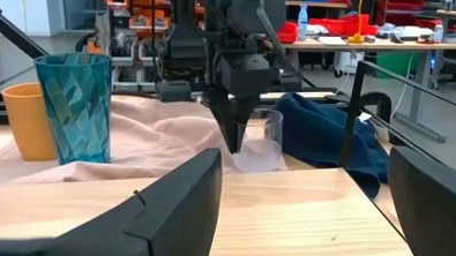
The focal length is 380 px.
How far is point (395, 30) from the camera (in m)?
2.785
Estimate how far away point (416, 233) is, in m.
0.089
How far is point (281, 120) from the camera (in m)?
0.554
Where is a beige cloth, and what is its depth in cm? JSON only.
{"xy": [163, 132], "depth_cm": 62.8}
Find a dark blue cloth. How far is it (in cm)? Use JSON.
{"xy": [314, 123], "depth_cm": 56.2}
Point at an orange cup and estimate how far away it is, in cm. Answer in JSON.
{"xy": [24, 106], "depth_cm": 49.4}
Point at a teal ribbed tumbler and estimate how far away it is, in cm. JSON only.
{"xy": [75, 80], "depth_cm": 44.8}
